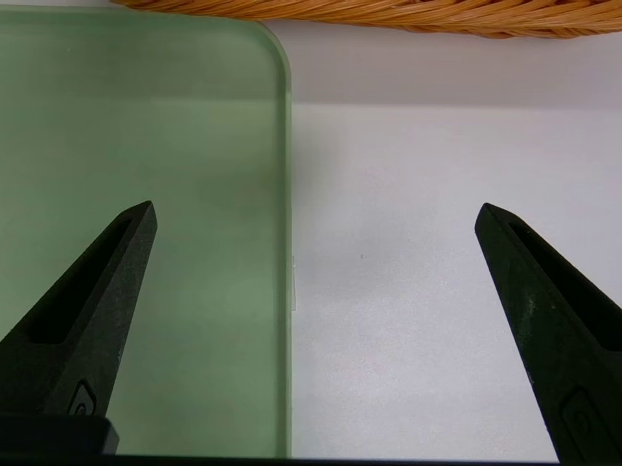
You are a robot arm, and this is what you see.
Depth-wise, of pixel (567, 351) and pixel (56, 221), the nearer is pixel (567, 351).
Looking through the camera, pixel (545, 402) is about 8.8 cm away.
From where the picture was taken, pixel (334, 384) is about 24.2 cm away.
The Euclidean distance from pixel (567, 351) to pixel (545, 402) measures 1.4 cm.
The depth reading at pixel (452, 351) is 25.2 cm.
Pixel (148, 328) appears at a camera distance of 22.5 cm.
